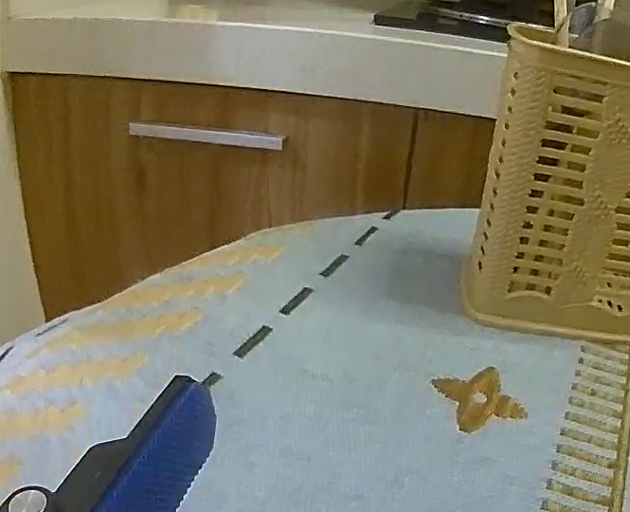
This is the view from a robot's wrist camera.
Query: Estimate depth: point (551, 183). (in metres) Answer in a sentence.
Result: The distance between the lens and point (551, 183) is 0.249 metres.
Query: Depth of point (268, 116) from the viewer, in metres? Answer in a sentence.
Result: The z-distance from the camera to point (268, 116) is 0.467 metres.
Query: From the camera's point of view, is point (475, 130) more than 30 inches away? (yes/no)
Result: No.
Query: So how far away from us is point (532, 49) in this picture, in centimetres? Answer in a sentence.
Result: Relative to the camera, point (532, 49) sits at a depth of 22.4 centimetres.
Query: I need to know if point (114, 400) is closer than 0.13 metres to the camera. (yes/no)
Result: No.
